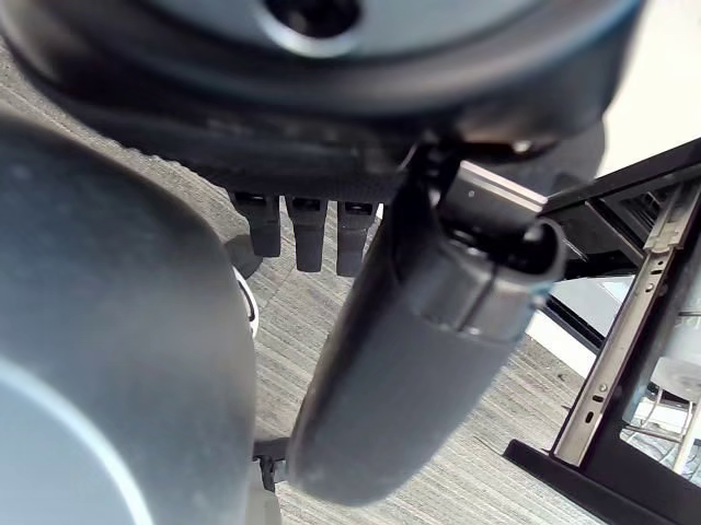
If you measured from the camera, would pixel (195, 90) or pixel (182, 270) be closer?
pixel (195, 90)
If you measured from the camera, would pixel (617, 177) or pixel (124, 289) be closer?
pixel (124, 289)
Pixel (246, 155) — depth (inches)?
2.2
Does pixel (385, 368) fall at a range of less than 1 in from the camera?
No.
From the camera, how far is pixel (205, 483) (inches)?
2.9
